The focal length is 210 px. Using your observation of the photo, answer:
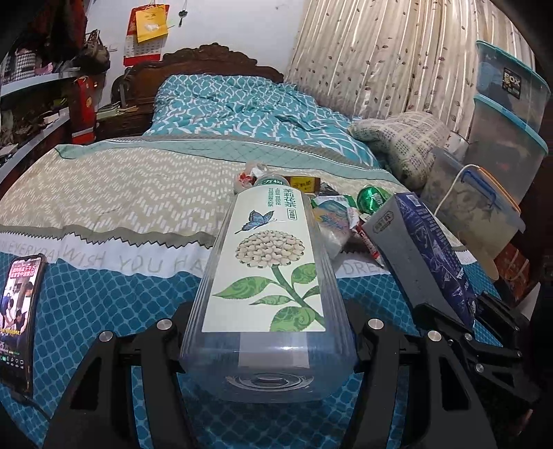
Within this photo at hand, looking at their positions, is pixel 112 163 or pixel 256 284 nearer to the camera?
pixel 256 284

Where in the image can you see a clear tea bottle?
(272, 268)

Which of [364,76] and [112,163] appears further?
[364,76]

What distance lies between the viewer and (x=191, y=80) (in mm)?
1424

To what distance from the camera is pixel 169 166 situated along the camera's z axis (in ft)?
1.21

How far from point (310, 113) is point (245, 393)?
5.385ft

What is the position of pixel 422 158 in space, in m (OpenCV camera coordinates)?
(0.590, -0.287, 0.636)

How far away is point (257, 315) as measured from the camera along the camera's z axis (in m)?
0.06

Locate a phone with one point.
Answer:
(19, 317)

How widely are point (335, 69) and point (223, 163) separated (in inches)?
71.08

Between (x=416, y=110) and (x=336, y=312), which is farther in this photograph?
(x=416, y=110)

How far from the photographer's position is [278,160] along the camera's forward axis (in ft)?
1.68

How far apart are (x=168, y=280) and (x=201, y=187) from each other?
194 mm

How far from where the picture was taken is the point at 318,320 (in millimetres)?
62

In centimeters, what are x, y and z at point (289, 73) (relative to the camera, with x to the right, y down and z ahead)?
(21.1, -182.8, 193.7)

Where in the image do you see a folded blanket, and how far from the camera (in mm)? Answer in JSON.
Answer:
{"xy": [405, 142], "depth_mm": 652}

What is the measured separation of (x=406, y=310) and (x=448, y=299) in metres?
0.12

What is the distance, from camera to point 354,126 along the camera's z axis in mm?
865

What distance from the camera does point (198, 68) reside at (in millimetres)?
1498

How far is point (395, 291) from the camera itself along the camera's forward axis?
22.9 cm

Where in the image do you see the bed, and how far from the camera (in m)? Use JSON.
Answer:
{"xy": [115, 192], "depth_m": 0.268}
